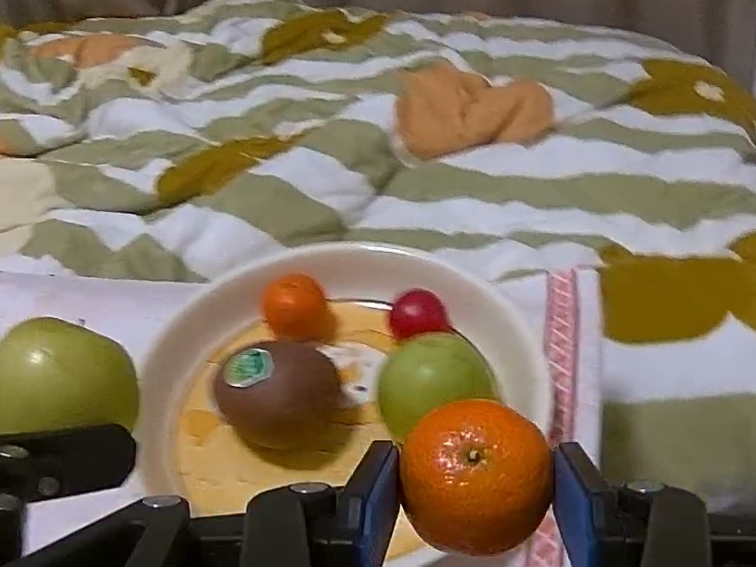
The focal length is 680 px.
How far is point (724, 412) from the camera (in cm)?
45.5
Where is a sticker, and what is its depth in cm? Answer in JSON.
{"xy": [249, 369], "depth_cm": 28.5}
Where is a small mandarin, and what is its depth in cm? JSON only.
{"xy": [293, 304], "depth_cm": 34.1}
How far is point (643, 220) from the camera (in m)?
0.743
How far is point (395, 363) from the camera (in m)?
0.295
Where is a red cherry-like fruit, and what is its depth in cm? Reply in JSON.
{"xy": [416, 311], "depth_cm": 34.2}
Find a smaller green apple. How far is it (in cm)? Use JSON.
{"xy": [435, 379], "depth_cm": 28.4}
